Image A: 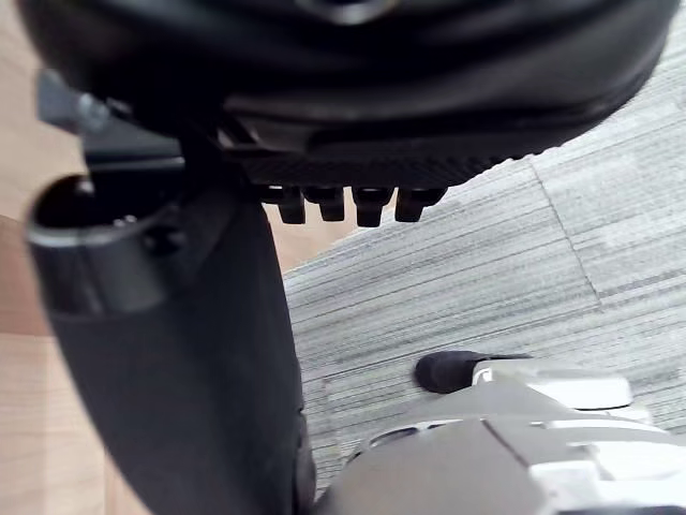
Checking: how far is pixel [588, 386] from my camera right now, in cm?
13.3 cm
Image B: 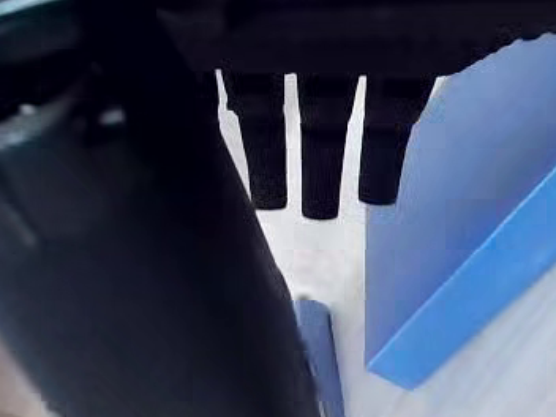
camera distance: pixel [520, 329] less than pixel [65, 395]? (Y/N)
N
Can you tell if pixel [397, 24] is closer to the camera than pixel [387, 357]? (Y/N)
Y
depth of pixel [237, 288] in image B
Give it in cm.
6.5 cm
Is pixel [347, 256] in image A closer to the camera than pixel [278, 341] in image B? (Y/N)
N
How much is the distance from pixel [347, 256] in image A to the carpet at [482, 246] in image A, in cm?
25.8 cm
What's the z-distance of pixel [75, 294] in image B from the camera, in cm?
5.6 cm
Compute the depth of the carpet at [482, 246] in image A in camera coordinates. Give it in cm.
58.7 cm
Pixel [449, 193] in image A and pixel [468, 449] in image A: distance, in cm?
61.0 cm
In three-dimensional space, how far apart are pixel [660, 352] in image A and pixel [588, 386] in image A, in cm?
50.1 cm
